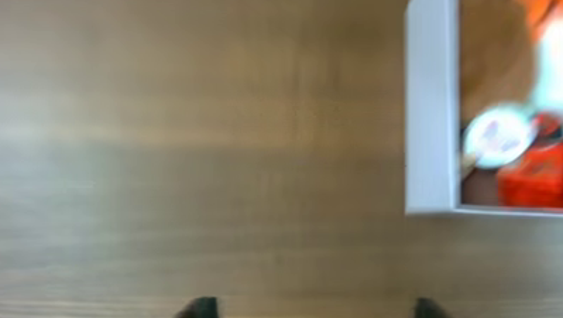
Point (x=435, y=160) and point (x=116, y=2): how much farther off is the second one? A rough figure will do. Answer: 0.06 metres
Point (x=452, y=75) and point (x=3, y=3): how much farther off is the second one? A rough figure will do. Answer: 0.07 metres
Compute the norm of the vector from point (x=452, y=75) to point (x=476, y=192). A rough figure will do. Answer: 0.12 metres
Estimate how far from the lens point (x=553, y=226) is. A rough figure will do. Answer: 0.39 metres
what is distance of point (x=199, y=30) to the camera
A rough figure will do. Answer: 0.39 metres
dist point (x=3, y=3) to point (x=116, y=2)? A rough figure will do. Answer: 0.08 metres
depth from camera for point (x=476, y=192)
A rough figure will do. Answer: 0.38 metres
Estimate, in the real 3D scene, the distance from point (x=553, y=226) to point (x=435, y=160). A rough figure will do. Answer: 0.16 metres
